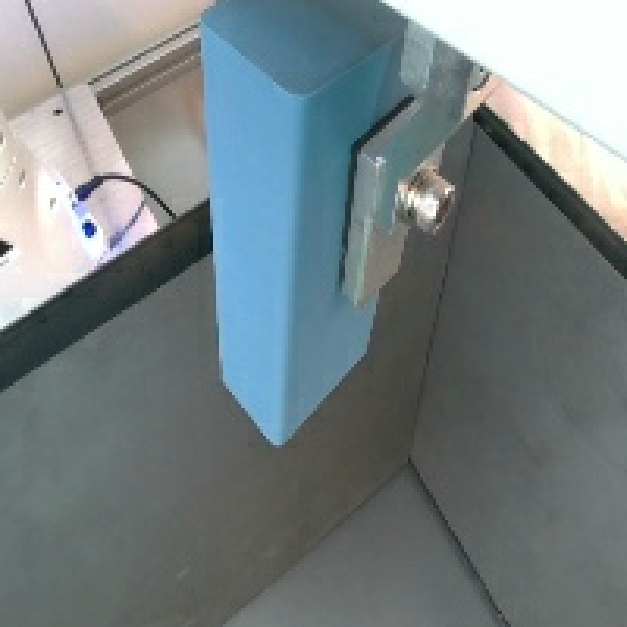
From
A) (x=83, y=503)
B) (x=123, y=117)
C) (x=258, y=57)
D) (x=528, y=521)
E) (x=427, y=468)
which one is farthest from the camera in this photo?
(x=123, y=117)

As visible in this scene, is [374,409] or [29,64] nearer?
[374,409]

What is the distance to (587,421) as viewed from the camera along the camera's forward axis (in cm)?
36.7

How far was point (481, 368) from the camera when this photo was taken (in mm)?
415

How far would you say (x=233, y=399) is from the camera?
0.37 meters

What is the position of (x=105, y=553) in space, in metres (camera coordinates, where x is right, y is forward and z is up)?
(-0.151, 0.345, -0.131)

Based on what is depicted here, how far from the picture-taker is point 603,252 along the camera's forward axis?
1.216 feet

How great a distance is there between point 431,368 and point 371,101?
345 millimetres

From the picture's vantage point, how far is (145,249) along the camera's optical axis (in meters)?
0.38

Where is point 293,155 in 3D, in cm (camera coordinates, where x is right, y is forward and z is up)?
(-0.4, 10.7, 2.6)

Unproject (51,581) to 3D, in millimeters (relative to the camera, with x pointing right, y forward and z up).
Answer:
(-184, 331, -142)

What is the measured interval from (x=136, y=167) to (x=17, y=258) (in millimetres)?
265

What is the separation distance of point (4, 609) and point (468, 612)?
35.1 cm

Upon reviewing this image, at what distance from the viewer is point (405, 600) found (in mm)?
407

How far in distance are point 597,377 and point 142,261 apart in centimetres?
34.5

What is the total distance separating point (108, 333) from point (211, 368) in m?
0.07

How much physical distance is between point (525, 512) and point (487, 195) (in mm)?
194

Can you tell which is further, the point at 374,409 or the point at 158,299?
the point at 374,409

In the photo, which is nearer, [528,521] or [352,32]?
[352,32]

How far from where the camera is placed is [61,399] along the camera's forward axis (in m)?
0.32

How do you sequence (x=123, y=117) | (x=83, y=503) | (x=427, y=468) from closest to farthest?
1. (x=83, y=503)
2. (x=427, y=468)
3. (x=123, y=117)

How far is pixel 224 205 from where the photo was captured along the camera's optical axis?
0.13 metres

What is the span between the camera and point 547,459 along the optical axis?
0.38 meters
